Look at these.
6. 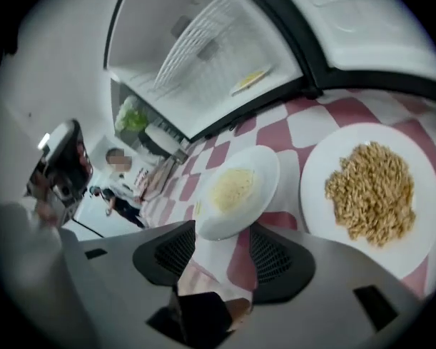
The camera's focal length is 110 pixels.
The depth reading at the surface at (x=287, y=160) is 13.6 cm.
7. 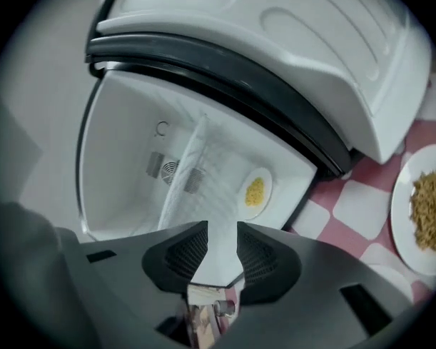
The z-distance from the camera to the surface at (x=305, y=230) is 17.1 cm.
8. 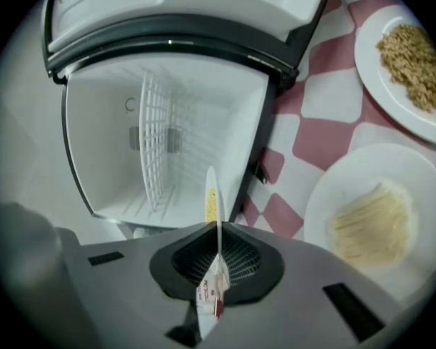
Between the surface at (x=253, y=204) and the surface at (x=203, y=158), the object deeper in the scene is the surface at (x=203, y=158).
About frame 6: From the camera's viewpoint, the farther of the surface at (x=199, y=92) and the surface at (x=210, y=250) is the surface at (x=199, y=92).
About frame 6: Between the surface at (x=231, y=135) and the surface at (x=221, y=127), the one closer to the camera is the surface at (x=231, y=135).
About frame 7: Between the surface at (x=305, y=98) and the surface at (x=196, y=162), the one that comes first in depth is the surface at (x=305, y=98).
